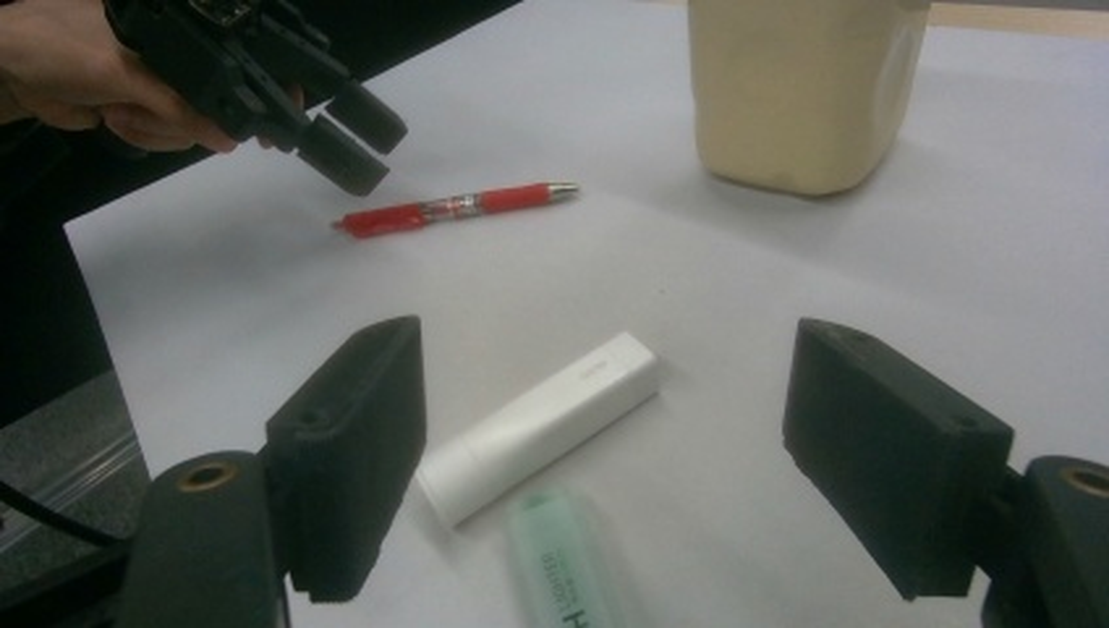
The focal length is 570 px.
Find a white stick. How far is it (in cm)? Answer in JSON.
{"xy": [547, 419], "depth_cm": 18.6}
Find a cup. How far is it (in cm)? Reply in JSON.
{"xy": [804, 85], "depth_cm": 23.0}
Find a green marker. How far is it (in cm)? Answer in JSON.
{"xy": [571, 569], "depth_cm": 15.5}
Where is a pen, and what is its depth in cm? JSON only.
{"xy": [451, 205], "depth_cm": 32.4}
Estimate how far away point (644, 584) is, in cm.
16.3
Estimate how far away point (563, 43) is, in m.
0.487
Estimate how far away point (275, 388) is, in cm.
25.5
